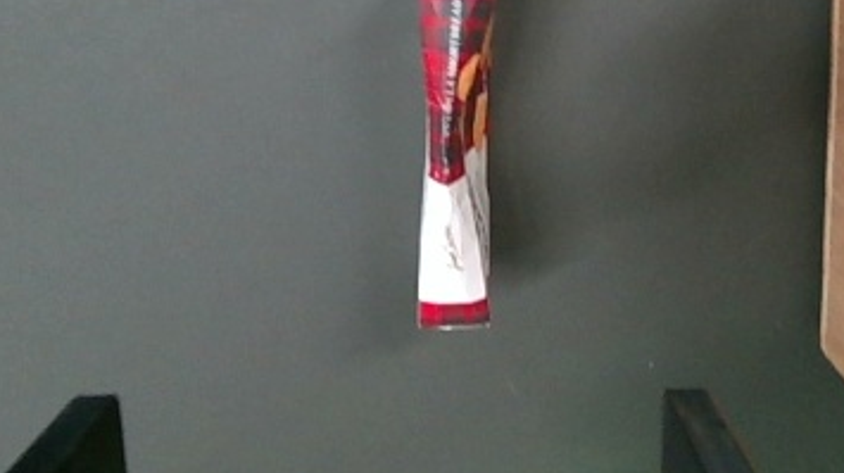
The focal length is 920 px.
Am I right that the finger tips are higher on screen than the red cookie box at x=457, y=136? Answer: No.
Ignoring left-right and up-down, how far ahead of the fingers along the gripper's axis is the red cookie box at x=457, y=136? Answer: 329 millimeters.
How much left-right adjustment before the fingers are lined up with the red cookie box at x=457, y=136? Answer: Right by 16 millimeters.
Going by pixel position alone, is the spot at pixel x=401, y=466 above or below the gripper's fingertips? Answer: Below.
